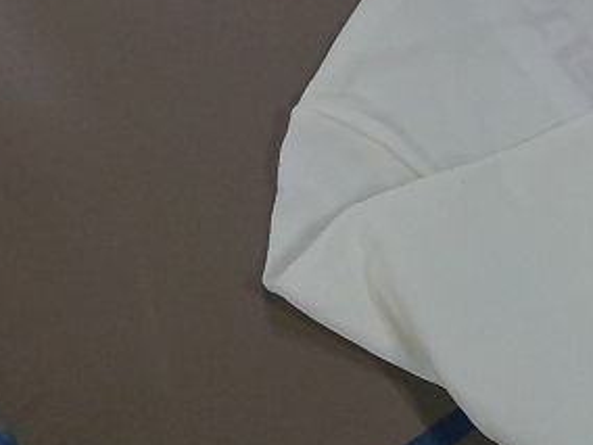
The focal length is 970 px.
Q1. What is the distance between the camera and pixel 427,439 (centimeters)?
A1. 36.9 centimeters

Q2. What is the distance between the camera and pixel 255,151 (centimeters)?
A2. 40.2 centimeters

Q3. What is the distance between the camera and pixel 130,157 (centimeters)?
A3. 40.1 centimeters

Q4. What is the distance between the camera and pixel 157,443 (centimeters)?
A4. 36.9 centimeters

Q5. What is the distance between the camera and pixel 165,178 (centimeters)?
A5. 39.9 centimeters

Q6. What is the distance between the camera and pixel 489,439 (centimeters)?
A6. 37.0 centimeters

